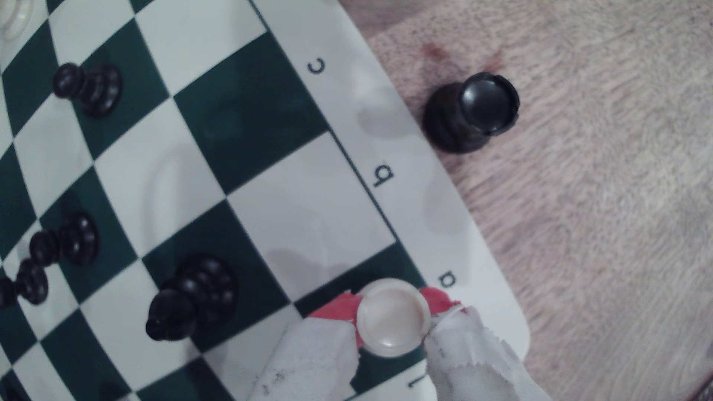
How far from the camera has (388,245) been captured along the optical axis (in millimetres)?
127

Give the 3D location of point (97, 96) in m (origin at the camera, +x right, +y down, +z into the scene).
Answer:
(-0.086, -0.035, 0.112)

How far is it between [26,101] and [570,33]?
19.4 cm

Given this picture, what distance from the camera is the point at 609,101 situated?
0.125 m

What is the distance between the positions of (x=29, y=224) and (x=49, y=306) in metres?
0.032

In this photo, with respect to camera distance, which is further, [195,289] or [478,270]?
[478,270]

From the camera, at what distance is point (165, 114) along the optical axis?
121 mm

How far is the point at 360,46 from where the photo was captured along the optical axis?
4.74 inches

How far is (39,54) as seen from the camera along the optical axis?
113 millimetres

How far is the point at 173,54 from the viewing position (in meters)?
0.118

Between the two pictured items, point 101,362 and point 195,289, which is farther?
point 101,362

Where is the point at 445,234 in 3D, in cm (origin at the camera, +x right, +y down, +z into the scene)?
(2.0, 0.7, 12.7)

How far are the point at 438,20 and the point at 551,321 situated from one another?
0.321ft

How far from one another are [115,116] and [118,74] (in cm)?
1.4

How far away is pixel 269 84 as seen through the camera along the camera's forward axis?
0.121 metres

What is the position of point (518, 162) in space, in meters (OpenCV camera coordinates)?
(0.041, -0.014, 0.126)

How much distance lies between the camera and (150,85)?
119mm

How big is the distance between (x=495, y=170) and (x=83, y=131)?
0.131m

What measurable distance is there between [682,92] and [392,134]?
0.364 feet

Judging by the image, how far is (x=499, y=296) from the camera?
0.426 feet
